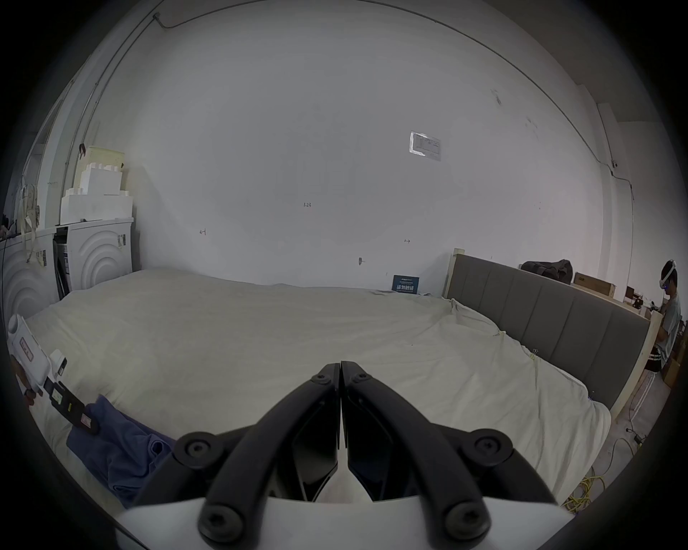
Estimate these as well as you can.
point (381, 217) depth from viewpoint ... 114.2 cm
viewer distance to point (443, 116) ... 100.7 cm
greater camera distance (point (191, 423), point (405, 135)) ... point (405, 135)
